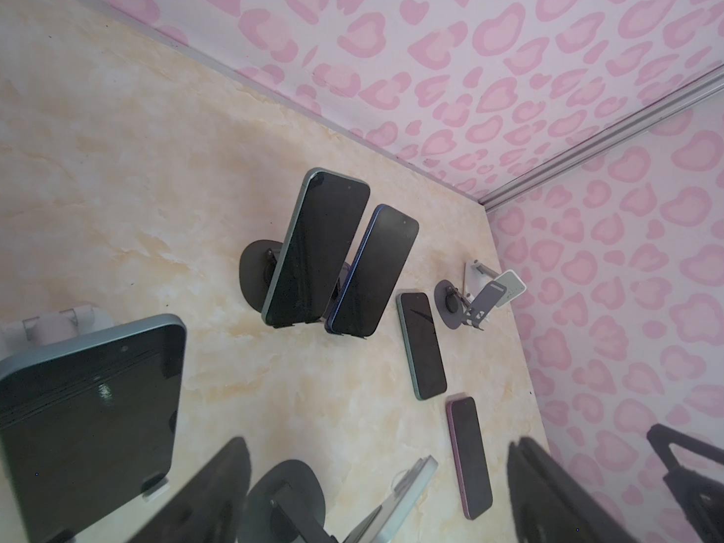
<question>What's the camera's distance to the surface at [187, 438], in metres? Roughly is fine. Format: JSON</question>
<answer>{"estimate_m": 0.28}</answer>
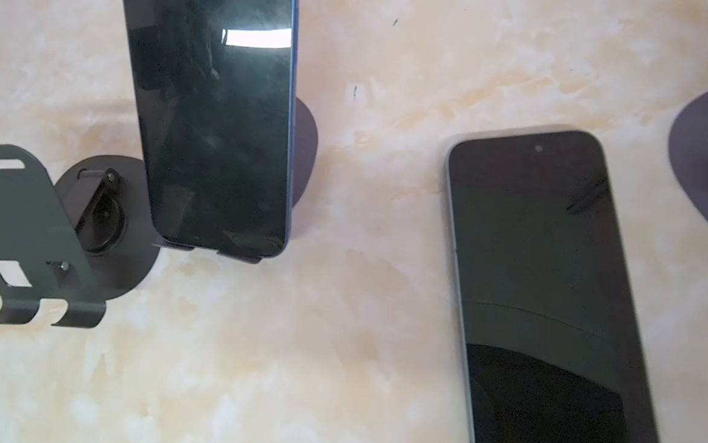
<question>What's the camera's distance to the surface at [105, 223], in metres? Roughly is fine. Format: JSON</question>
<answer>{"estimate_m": 0.21}</answer>
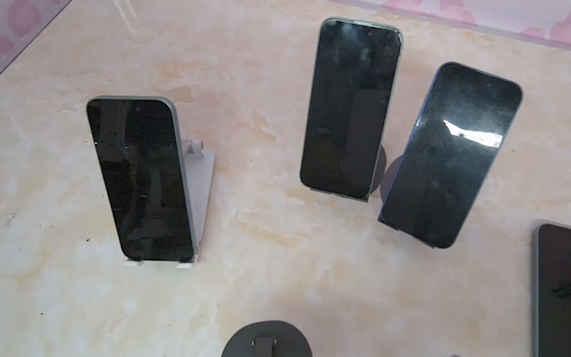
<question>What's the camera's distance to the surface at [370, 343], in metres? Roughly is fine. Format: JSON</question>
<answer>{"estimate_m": 0.31}</answer>
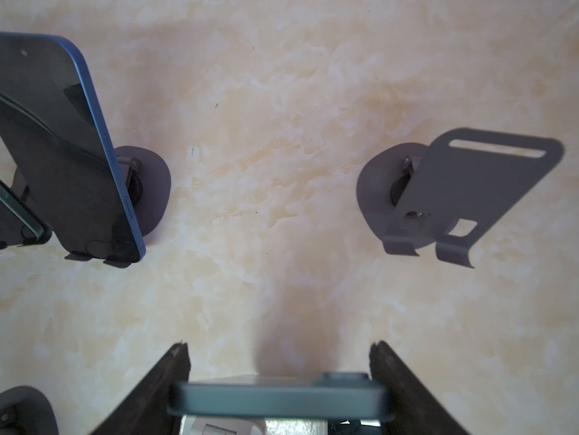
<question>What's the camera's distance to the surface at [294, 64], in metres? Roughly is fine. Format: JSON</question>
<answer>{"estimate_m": 0.23}</answer>
